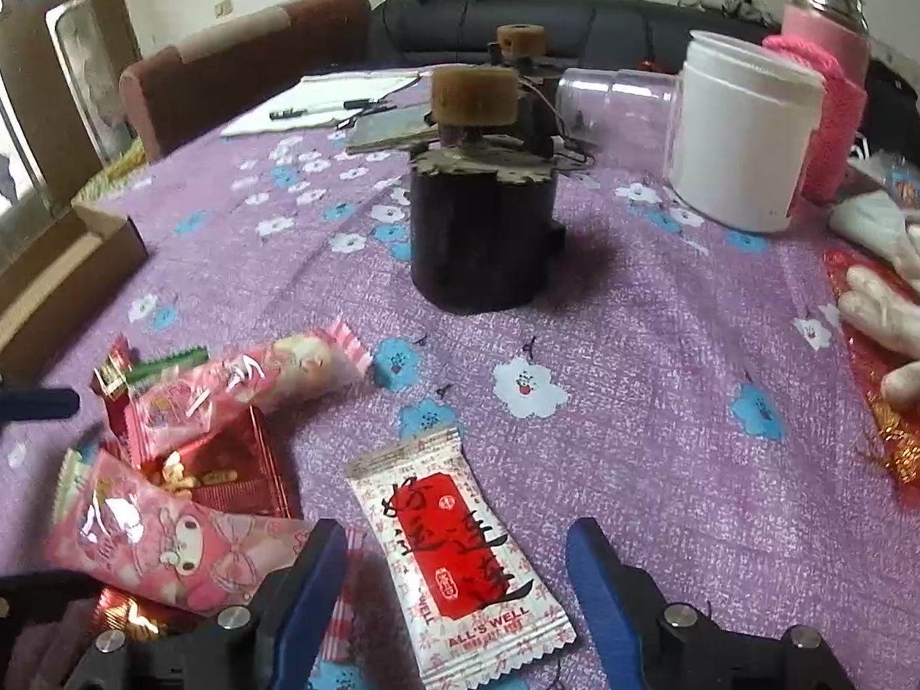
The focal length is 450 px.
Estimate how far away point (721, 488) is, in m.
0.119
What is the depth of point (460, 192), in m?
0.142
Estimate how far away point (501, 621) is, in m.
0.103
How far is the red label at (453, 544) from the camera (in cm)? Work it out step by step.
Actual span: about 2.1 cm
Edge pixels: (417, 566), (485, 526)
Span in pixels = sqrt((485 - 417)^2 + (566 - 526)^2) = 79 px
Distance from the camera = focal length * actual span / span in pixels = 450 * 2.1 / 79 = 12.0 cm
